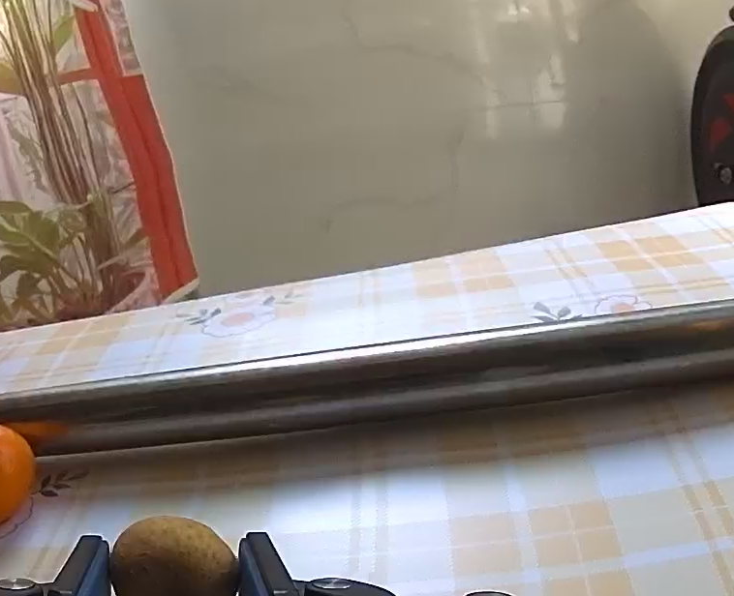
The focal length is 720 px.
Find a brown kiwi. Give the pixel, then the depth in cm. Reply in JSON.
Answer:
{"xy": [174, 570], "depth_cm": 12.0}

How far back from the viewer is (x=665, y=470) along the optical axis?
0.684 feet

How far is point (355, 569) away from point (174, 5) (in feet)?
3.95

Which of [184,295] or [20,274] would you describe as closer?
[20,274]

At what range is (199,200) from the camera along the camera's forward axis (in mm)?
1314

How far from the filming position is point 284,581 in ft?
0.34

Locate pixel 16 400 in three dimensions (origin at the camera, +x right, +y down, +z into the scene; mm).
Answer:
(-134, 38, 253)

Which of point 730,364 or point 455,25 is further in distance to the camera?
point 455,25

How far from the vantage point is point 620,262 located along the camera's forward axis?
14.08 inches

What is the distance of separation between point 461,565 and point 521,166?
1.23m

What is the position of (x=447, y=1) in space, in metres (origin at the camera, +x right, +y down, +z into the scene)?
(0.168, -0.526, 1.218)

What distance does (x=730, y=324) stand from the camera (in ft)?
0.77

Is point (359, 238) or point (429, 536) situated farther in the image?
point (359, 238)

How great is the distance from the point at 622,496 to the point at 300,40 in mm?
1162

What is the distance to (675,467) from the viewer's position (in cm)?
20.9

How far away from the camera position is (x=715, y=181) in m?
1.11

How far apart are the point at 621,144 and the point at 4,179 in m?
1.09

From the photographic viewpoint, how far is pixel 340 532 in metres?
0.21
